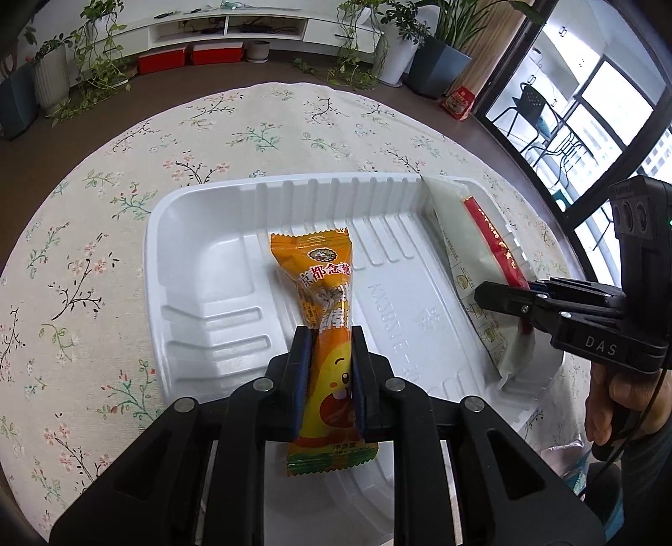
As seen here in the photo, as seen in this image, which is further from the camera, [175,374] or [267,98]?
[267,98]

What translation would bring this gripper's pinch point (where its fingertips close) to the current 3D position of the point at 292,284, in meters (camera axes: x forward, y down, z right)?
(0.014, -0.026, -0.020)

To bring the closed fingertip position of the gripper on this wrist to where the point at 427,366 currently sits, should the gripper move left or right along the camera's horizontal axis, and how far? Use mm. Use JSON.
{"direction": "right", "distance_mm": 61}

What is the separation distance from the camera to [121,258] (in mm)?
123

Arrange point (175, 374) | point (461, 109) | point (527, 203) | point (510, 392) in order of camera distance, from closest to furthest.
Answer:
point (175, 374)
point (510, 392)
point (527, 203)
point (461, 109)

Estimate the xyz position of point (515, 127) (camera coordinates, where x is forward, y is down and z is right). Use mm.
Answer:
(1817, -1444, 1898)

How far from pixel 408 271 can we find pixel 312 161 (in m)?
0.115

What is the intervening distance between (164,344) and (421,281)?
0.157 metres

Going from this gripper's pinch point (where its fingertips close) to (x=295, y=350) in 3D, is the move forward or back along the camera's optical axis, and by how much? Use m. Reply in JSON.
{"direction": "back", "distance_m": 0.031}

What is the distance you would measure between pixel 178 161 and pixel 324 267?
0.496ft

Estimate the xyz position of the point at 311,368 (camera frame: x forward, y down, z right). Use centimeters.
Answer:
(9.9, 4.0, -0.7)

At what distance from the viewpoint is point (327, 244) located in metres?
0.129

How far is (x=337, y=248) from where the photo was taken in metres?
0.128

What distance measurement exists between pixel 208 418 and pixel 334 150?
21.8 cm

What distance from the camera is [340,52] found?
4.307ft

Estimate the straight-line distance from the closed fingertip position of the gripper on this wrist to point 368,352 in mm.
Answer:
36

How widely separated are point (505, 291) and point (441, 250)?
0.210 feet

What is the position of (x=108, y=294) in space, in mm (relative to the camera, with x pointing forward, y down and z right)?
(110, 14, -128)

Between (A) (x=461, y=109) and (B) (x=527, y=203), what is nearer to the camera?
(B) (x=527, y=203)

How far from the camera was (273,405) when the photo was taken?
0.074 metres

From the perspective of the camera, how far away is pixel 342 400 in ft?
0.305

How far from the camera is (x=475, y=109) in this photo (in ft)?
6.309

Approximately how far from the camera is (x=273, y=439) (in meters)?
0.066

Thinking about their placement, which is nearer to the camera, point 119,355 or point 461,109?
point 119,355

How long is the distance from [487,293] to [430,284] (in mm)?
42

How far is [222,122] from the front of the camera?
201 millimetres

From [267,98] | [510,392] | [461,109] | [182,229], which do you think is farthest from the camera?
[461,109]
